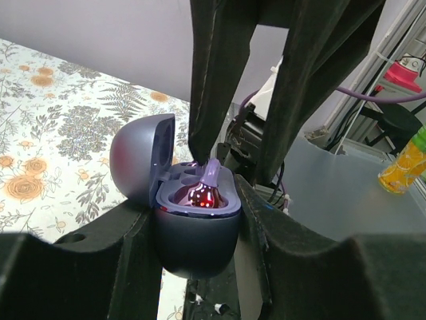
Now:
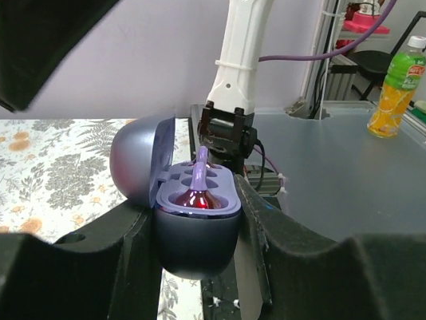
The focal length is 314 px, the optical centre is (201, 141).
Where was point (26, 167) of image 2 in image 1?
[44, 105]
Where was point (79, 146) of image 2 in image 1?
[100, 101]
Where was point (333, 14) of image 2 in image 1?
[386, 59]
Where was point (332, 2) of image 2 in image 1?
[389, 47]
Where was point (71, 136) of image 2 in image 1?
[94, 89]
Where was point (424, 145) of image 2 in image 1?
[425, 212]
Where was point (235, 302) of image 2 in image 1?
[217, 305]
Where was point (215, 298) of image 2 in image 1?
[198, 296]
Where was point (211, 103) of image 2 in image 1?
[253, 106]
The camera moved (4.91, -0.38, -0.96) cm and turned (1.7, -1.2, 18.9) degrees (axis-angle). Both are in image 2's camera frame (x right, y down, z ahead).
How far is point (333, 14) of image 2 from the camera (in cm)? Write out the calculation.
Match in image 1: (386, 59)
Lens distortion: small
Without the rotation = (386, 59) rotated by (-1.7, 1.2, -18.9) degrees = (358, 11)
Shift in x = 358 - 333 = 25 px
Pixels from centre = 358 - 201 = 157 px
Depth = (focal length · move right - pixels from centre · move ahead) / shift = (314 · 4.91 - 157 · (-0.96)) / 25 = (1541.74 - (-150.72)) / 25 = 1692.46 / 25 = 67.7 cm
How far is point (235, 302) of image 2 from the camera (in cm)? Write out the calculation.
Match in image 1: (217, 305)
Lens distortion: small
Without the rotation = (217, 305) rotated by (-1.7, 1.2, -18.9) degrees = (279, 302)
Shift in x = 279 - 235 = 44 px
Pixels from centre = 279 - 201 = 78 px
Depth = (focal length · move right - pixels from centre · move ahead) / shift = (314 · 4.91 - 78 · (-0.96)) / 44 = (1541.74 - (-74.88)) / 44 = 1616.62 / 44 = 36.7 cm
